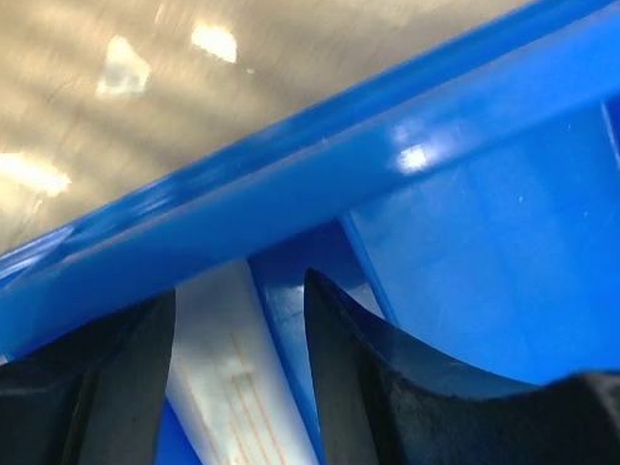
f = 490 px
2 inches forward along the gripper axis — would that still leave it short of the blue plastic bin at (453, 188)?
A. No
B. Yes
A
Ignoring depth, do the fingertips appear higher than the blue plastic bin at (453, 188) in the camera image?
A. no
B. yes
A
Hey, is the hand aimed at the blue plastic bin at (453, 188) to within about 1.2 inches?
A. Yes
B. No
B
